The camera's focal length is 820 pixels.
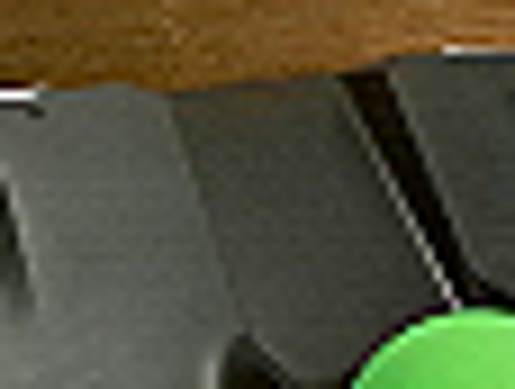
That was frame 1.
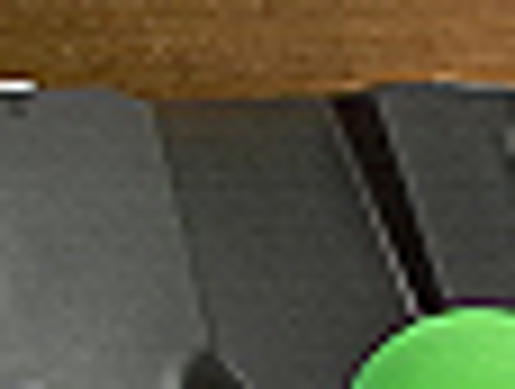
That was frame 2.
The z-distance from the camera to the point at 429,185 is 645 mm.
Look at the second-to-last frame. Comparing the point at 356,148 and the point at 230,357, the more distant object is the point at 356,148.
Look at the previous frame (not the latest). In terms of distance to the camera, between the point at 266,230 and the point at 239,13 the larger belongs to the point at 239,13.
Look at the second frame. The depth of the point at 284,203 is 623 mm.
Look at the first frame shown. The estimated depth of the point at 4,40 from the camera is 744 mm.
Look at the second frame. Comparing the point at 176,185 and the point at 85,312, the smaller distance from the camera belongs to the point at 85,312.
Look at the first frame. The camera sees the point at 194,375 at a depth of 481 mm.
